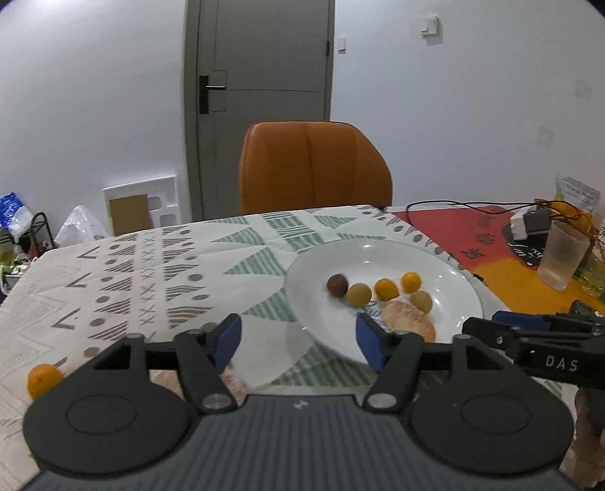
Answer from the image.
Depth to the surface at (370, 312), please.
(A) 285 mm (B) 408 mm
A
how far is the surface at (207, 95) from the surface at (305, 255) in real life
(A) 1440 mm (B) 2761 mm (C) 5293 mm
A
Check: the surface at (305, 255) nearer than 100 mm to camera?
(A) Yes (B) No
B
Which is farther away in this picture, the surface at (118, 68) or the surface at (225, 251)?
(A) the surface at (118, 68) (B) the surface at (225, 251)
A
